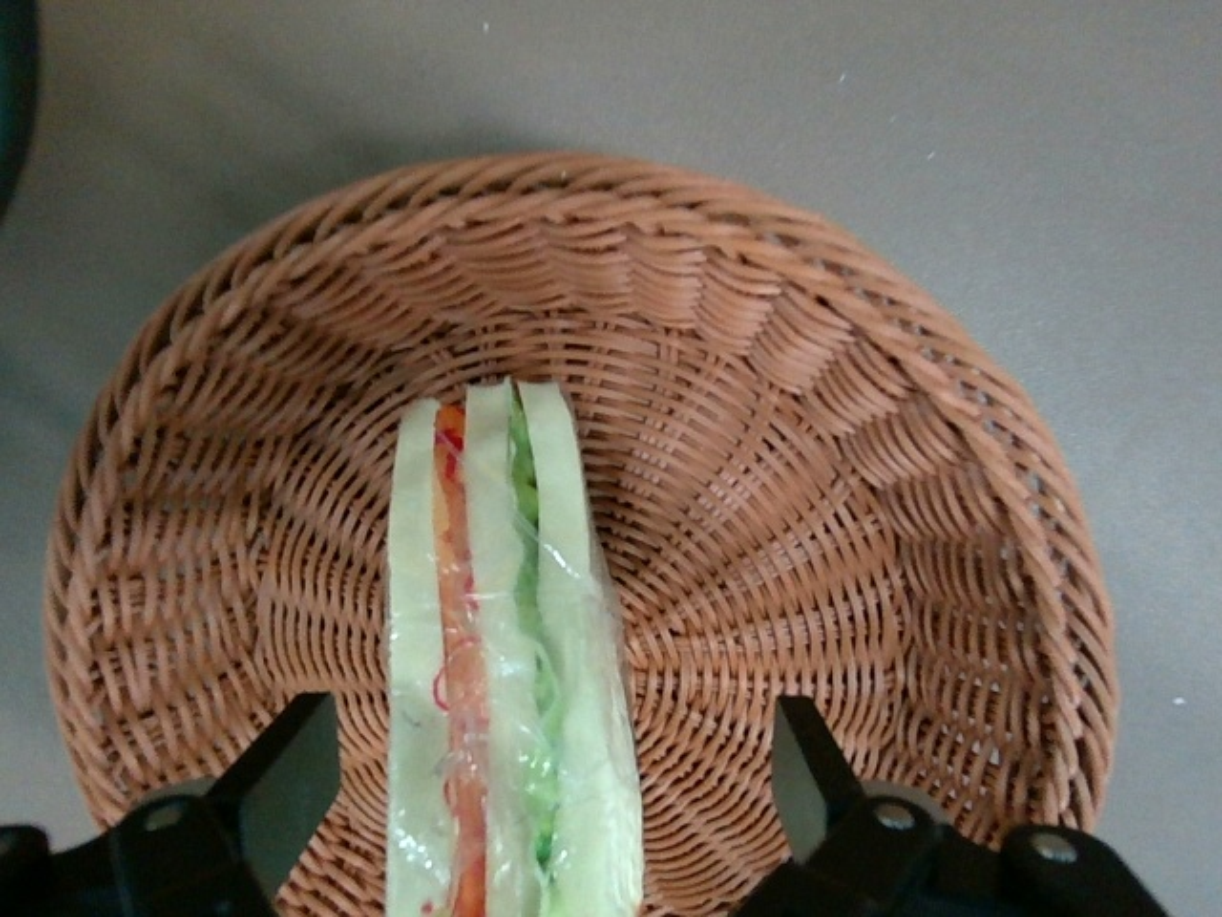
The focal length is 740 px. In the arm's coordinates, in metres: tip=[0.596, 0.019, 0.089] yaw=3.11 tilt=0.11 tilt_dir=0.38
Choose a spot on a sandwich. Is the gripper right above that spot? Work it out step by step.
Sandwich: pixel (506, 650)
Going straight down, the gripper lands at: (561, 705)
Gap right in the picture ≈ -0.012 m
Gap up in the picture ≈ 0.011 m
Picture right, in the arm's axes = (cos(yaw), sin(yaw)) = (cos(3.11), sin(3.11)) = (-1.000, 0.032)
Picture up, in the arm's axes = (-sin(yaw), cos(yaw)) = (-0.032, -1.000)
Move = gap right · picture right + gap up · picture up = -0.012 · (-1.000, 0.032) + 0.011 · (-0.032, -1.000) = (0.012, -0.011) m
Goal = tip + move = (0.596, 0.019) + (0.012, -0.011) = (0.608, 0.008) m
Length of the move = √(0.012² + (-0.011)²) = 0.016 m
Lined up (within 0.02 m)? 0.016 < 0.02, so yes
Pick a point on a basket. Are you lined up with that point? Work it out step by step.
Basket: pixel (841, 478)
Going straight down, the gripper lands at: (561, 705)
Gap right in the picture ≈ 0.073 m
Gap up in the picture ≈ 0.035 m
Picture right, in the arm's axes = (cos(yaw), sin(yaw)) = (cos(3.11), sin(3.11)) = (-1.000, 0.032)
Picture up, in the arm's axes = (-sin(yaw), cos(yaw)) = (-0.032, -1.000)
Move = gap right · picture right + gap up · picture up = 0.073 · (-1.000, 0.032) + 0.035 · (-0.032, -1.000) = (-0.074, -0.033) m
Goal = tip + move = (0.596, 0.019) + (-0.074, -0.033) = (0.522, -0.014) m
Length of the move = √((-0.074)² + (-0.033)²) = 0.081 m
Lined up (within 0.02 m)? 0.081 ≥ 0.02, so no
